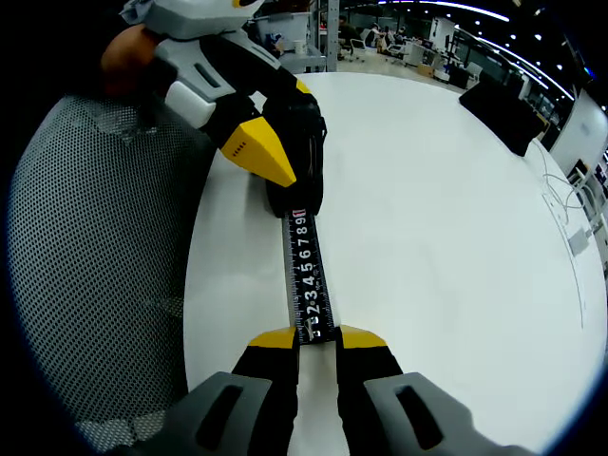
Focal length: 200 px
Looking at the picture, what's the actual width of the tape measure? 2.4 cm.
Where along the depth axis is the tape measure, counting from the camera? 11.9 cm.
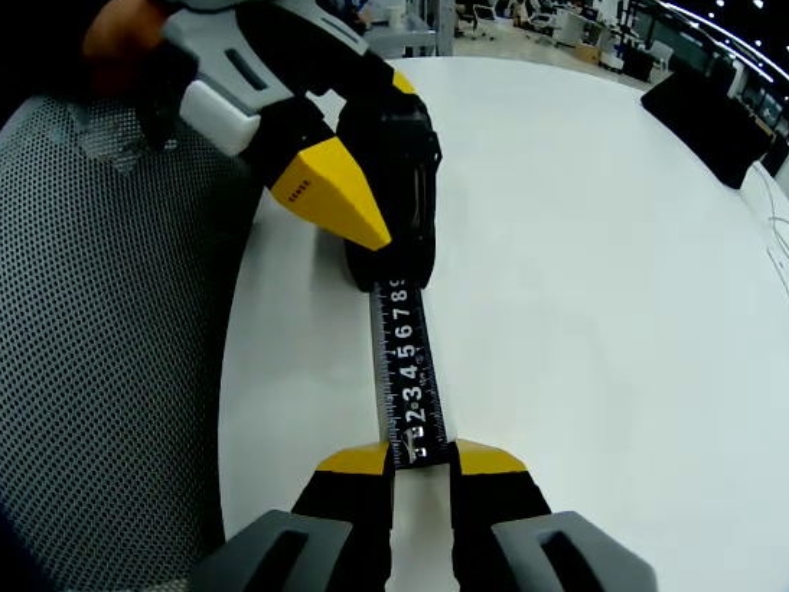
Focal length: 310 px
Where along the depth axis is the tape measure, counting from the camera? 13.2 cm.
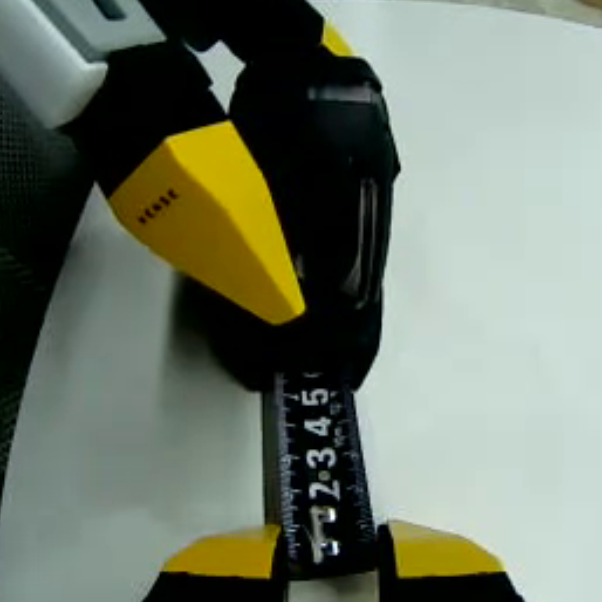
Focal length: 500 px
Where along the depth axis is the tape measure, counting from the camera? 13.2 cm.
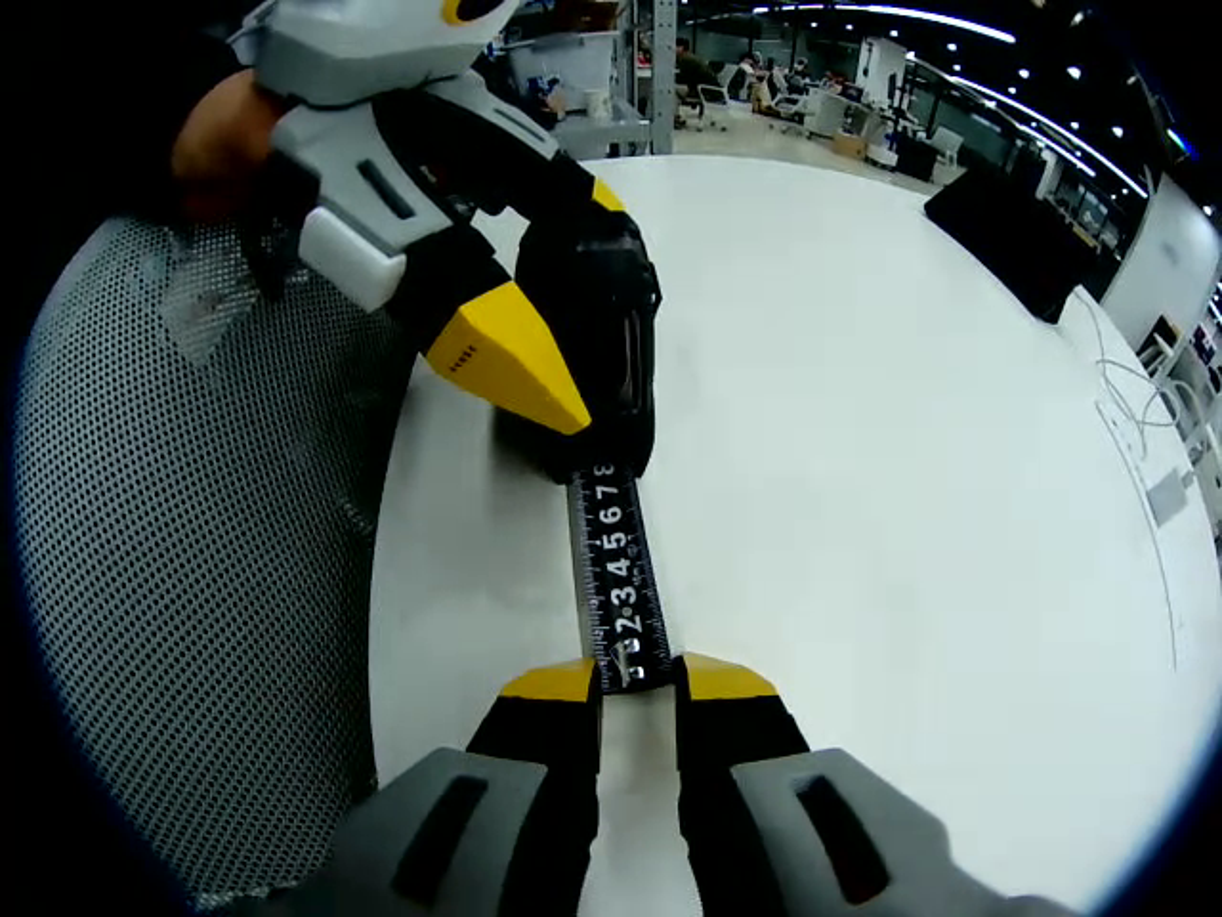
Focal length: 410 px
Where along the depth axis is the tape measure, counting from the camera? 12.8 cm.
